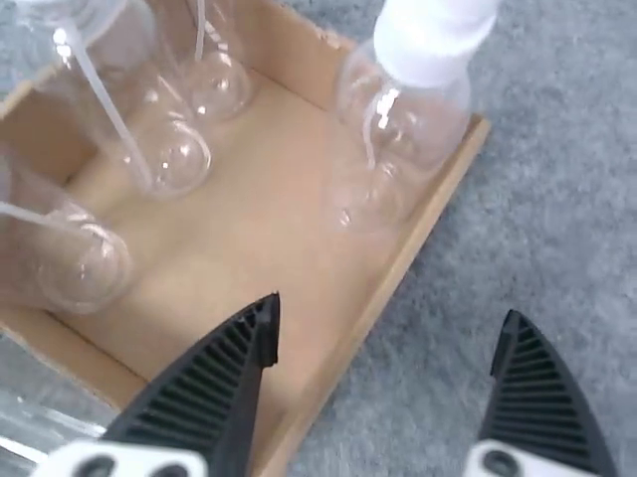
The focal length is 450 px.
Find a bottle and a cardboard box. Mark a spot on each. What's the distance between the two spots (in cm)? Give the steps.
Bottle: at (155, 146), depth ≈ 21.5 cm
Cardboard box: at (253, 234), depth ≈ 20.9 cm
Difference in the image plane ≈ 6.3 cm
Depth difference = 21.5 − 20.9 = 0.6 cm
Straight-line distance = √(difference in the image plane² + depth difference²) = √(6.3² + 0.6²) = 6.3 cm
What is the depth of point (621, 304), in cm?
20.8
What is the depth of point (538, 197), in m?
0.224
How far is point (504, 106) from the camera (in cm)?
23.9
